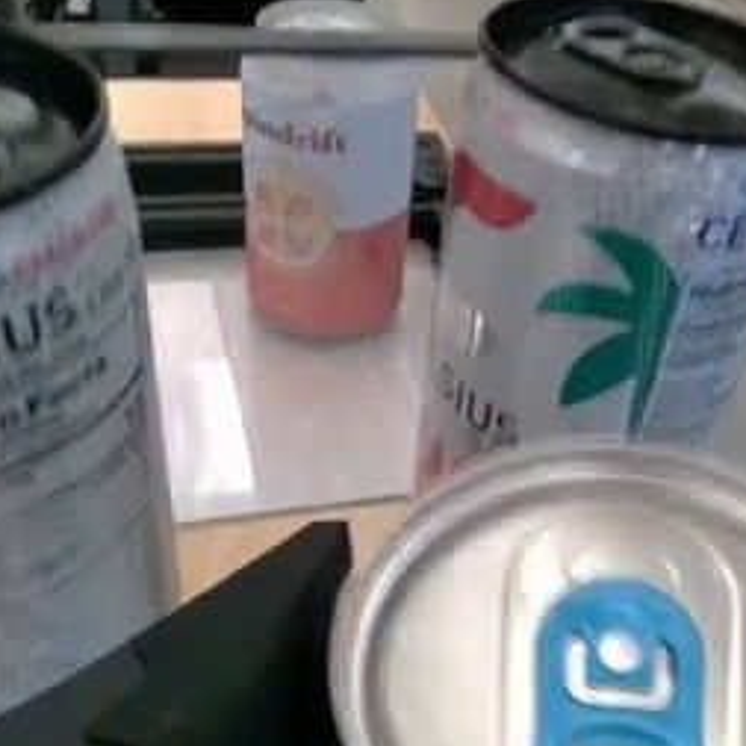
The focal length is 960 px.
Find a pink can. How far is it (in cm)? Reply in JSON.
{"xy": [328, 148], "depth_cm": 33.9}
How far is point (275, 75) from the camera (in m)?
0.328
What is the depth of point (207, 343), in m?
0.390
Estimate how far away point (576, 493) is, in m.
0.100
